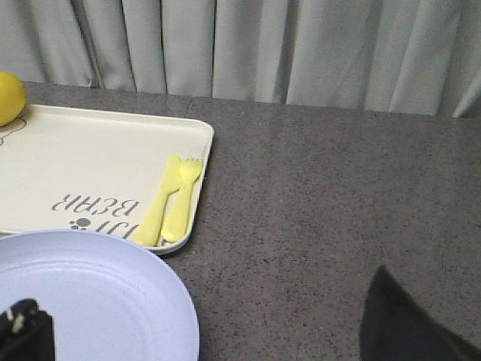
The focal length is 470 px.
1. If the camera pans steadily, which direction, right or left, makes the plate near 122,309 drop out of view soonest?
right
2. Does the right side of the frame lie nearer to the plate near 122,309 than the left side does?
no
